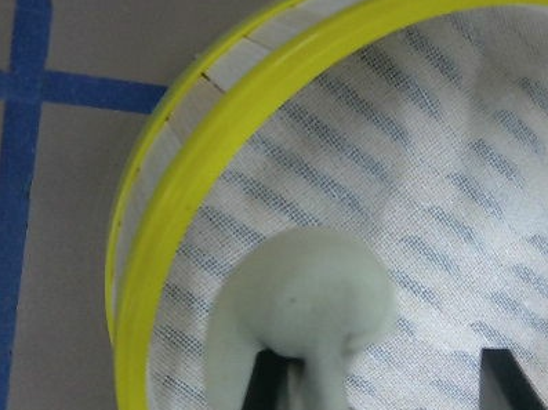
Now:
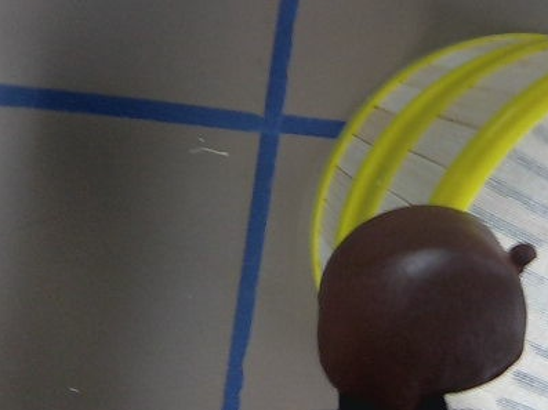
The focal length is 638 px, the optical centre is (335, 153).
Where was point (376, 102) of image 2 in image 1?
[205, 57]
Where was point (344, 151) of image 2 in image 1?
[149, 135]
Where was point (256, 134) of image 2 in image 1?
out of view
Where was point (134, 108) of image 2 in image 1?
out of view
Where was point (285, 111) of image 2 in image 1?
[49, 64]
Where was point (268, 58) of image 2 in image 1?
out of view
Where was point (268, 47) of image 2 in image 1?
out of view
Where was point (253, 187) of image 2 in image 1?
out of view
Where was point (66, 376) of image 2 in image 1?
out of view
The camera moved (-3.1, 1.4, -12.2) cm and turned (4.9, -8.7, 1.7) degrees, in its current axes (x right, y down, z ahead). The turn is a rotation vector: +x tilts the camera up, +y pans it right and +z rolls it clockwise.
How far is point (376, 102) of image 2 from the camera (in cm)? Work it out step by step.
In image 1: (205, 57)
Lens distortion: small
With the camera's turn undone = (205, 57) rotated by (-4.9, 8.7, -1.7) degrees = (302, 116)
Shift in x = 302 - 376 = -74 px
Pixels from centre = 302 - 335 = -33 px
Depth = (focal length * move right - pixels from centre * move ahead) / shift = (638 * (-3.1) - (-33) * (-12.2)) / (-74) = (-1977.8 - 402.6) / (-74) = -2380.4 / (-74) = 32.2 cm
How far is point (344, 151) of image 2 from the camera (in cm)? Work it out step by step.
In image 1: (149, 135)
Lens distortion: small
With the camera's turn undone = (149, 135) rotated by (-4.9, 8.7, -1.7) degrees = (251, 193)
Shift in x = 251 - 344 = -93 px
Pixels from centre = 251 - 335 = -84 px
Depth = (focal length * move right - pixels from centre * move ahead) / shift = (638 * (-3.1) - (-84) * (-12.2)) / (-93) = (-1977.8 - 1024.8) / (-93) = -3002.6 / (-93) = 32.3 cm
